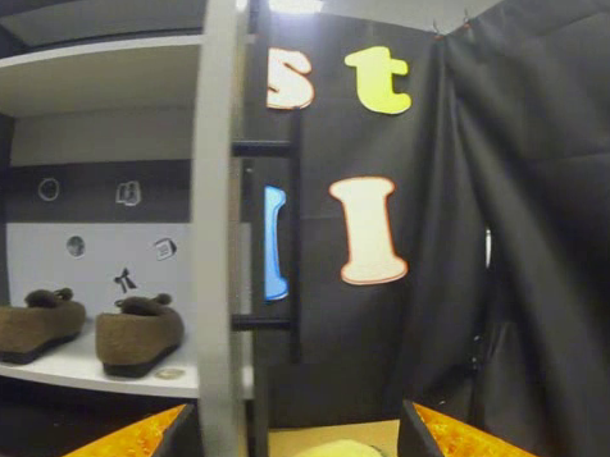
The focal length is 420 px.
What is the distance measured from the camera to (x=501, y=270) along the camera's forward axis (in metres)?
1.026

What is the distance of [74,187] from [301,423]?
0.825 metres

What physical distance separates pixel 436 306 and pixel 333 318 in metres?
0.299

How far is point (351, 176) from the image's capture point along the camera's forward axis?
3.395 feet

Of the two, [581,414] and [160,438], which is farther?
[581,414]

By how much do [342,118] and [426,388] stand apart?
2.878ft

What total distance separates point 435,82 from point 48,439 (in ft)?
4.613

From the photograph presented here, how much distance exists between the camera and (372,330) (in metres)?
1.009

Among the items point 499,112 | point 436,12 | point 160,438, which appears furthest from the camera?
point 436,12

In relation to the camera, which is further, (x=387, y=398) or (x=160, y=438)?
(x=387, y=398)

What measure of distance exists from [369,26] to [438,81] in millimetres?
302

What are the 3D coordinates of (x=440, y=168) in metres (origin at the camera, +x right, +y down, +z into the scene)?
(0.381, -0.194, 1.103)

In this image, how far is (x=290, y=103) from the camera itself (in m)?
1.025

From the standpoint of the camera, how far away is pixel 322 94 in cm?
106.5

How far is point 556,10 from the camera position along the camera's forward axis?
28.17 inches

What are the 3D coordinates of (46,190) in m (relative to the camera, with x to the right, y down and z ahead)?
(-0.488, -0.086, 0.665)

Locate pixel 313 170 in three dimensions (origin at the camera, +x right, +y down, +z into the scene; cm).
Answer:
(2.1, -16.3, 101.1)

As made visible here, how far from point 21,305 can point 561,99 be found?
4.124ft

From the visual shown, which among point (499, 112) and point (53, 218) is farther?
point (499, 112)

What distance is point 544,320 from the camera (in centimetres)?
80.9

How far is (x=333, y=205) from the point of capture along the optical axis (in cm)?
100.9

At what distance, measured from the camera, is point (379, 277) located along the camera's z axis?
1019 mm

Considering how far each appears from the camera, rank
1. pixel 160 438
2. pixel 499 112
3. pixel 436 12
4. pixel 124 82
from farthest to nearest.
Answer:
1. pixel 436 12
2. pixel 499 112
3. pixel 124 82
4. pixel 160 438
